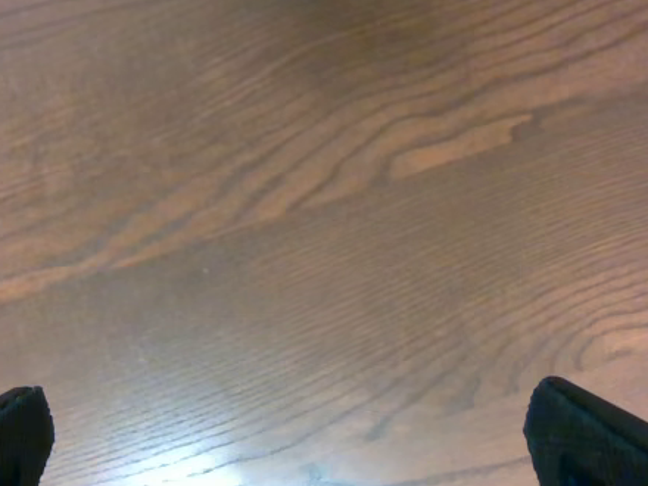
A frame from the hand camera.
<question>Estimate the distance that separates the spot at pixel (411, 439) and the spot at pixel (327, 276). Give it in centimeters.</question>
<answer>13.5</answer>
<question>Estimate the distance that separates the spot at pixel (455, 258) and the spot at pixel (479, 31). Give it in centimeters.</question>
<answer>17.9</answer>
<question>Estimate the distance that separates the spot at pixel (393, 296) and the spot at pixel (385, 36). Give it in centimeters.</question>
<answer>20.2</answer>
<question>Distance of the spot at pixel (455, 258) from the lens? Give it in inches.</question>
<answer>14.5</answer>
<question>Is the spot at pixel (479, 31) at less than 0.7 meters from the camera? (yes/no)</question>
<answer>Yes</answer>
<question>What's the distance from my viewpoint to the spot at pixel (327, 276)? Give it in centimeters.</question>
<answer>36.0</answer>
